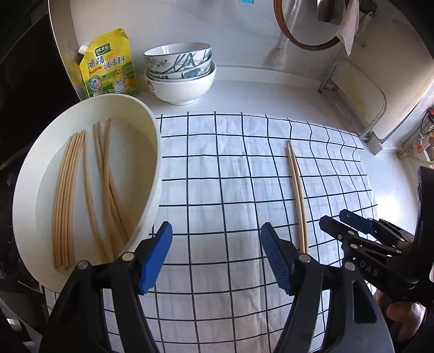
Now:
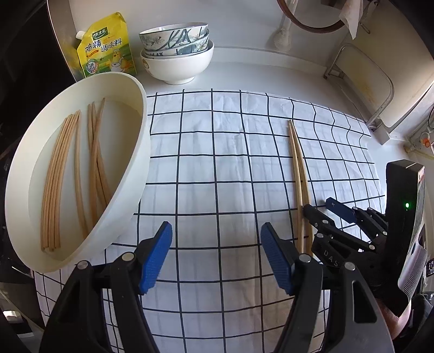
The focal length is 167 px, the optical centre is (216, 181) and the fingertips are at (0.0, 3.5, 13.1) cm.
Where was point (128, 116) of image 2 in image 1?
[136, 139]
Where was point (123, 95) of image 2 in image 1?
[129, 117]
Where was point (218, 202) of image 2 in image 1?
[225, 222]
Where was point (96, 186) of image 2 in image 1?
[111, 210]
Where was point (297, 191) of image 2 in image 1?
[297, 207]
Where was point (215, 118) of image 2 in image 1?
[219, 142]
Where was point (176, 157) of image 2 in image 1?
[184, 180]
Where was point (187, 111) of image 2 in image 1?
[192, 135]
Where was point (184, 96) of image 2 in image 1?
[189, 119]
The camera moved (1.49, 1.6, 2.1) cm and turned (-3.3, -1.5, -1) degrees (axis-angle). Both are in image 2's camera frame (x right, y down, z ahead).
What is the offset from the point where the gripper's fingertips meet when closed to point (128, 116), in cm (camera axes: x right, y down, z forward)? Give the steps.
Match in image 1: (136, 139)
Lens distortion: too large to triangulate
Depth by eye ≈ 20.8 cm
Right of the camera ≈ -13.1 cm
Down from the camera ≈ -9.6 cm
Offset = (right, down, depth) - fingertips = (-13.1, -9.6, 20.8) - (0.0, 3.5, 13.1) = (-13.1, -13.1, 7.7) cm
Between the fingers? no
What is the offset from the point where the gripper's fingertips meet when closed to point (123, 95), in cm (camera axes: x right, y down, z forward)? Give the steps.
Match in image 1: (129, 117)
Lens distortion: too large to triangulate
Depth by eye ≈ 20.3 cm
Right of the camera ≈ -14.4 cm
Down from the camera ≈ -13.3 cm
Offset = (right, down, depth) - fingertips = (-14.4, -13.3, 20.3) - (0.0, 3.5, 13.1) = (-14.4, -16.8, 7.2) cm
Between the fingers? no
